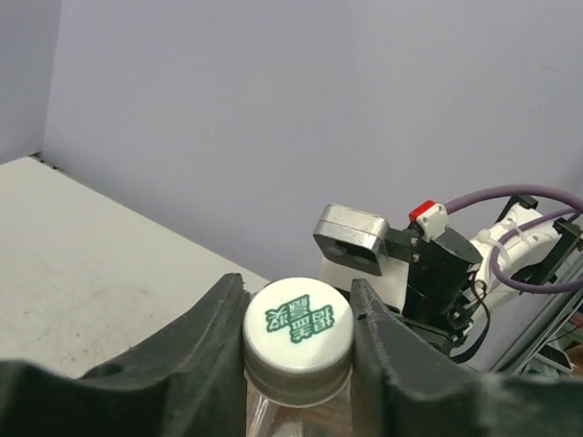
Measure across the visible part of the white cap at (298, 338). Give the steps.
Actual size ~ 3.3 cm
Edge pixels: (298, 277), (298, 406)
Apparent size = 406 - 277 = 129 px
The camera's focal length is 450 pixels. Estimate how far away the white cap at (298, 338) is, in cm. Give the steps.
Depth = focal length * actual size / apparent size = 450 * 3.3 / 129 = 11.5 cm
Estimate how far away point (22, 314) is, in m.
0.59
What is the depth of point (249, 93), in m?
0.80
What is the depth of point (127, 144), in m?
0.89
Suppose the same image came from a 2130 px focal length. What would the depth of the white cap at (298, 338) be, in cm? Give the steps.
Depth = focal length * actual size / apparent size = 2130 * 3.3 / 129 = 54.5 cm
